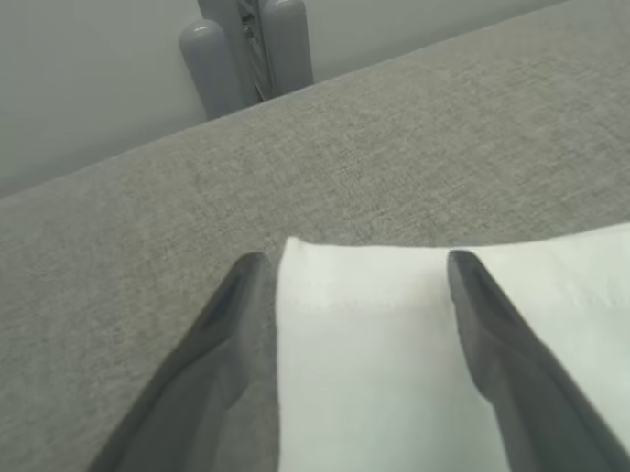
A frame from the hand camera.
**Question:** Compare the depth of pixel (x=78, y=365) and pixel (x=39, y=226). Which is farther?
**Answer:** pixel (x=39, y=226)

**Question:** Compare the depth of pixel (x=377, y=117) and pixel (x=58, y=321). Which is farther?
**Answer:** pixel (x=377, y=117)

**Question:** Compare the depth of pixel (x=429, y=144) and pixel (x=477, y=230). Which is farther?
**Answer:** pixel (x=429, y=144)

**Question:** How far away from the viewer does pixel (x=424, y=191) sit? In millimetres, please.
**Answer:** 133

**Question:** How far is it from pixel (x=424, y=191) over to pixel (x=78, y=365)? In millimetres, please.
**Answer:** 101

